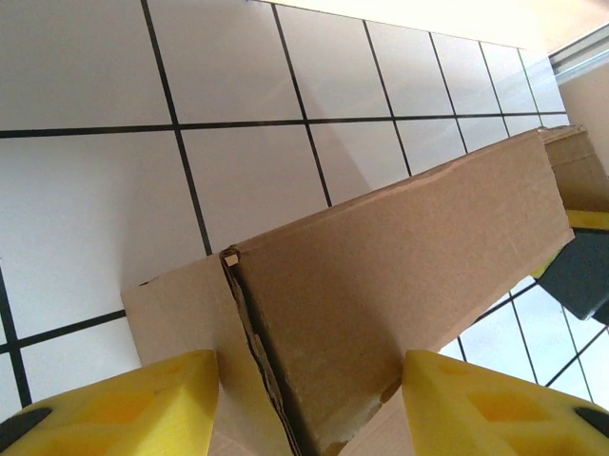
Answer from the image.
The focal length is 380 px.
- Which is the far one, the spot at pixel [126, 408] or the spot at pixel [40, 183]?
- the spot at pixel [40, 183]
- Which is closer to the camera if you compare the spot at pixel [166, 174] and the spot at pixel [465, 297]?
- the spot at pixel [465, 297]
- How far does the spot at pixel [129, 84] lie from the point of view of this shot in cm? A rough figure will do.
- 22 centimetres
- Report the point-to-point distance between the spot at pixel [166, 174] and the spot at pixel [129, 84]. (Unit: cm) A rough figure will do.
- 6 centimetres
